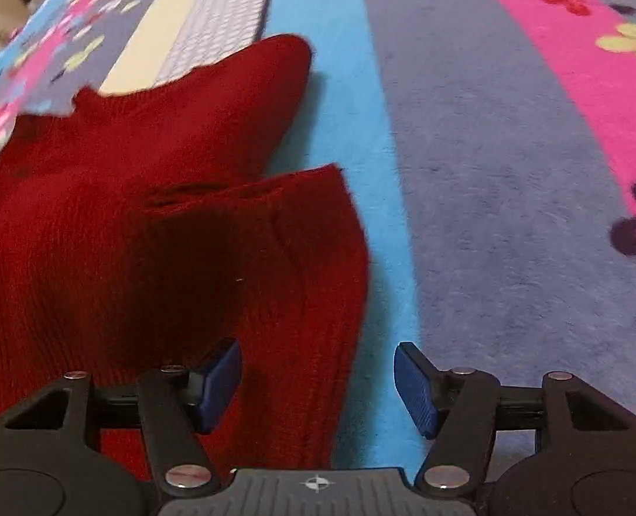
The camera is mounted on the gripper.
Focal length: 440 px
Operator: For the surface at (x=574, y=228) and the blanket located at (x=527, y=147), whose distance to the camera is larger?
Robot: the blanket located at (x=527, y=147)
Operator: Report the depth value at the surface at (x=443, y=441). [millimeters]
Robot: approx. 68 mm
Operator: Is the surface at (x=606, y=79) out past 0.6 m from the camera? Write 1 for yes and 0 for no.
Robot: 0
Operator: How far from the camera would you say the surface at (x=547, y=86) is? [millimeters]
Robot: approx. 254 mm
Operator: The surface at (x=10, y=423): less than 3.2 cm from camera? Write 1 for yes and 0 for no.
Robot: 0
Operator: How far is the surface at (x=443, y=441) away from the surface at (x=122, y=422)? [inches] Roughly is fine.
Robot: approx. 3 in
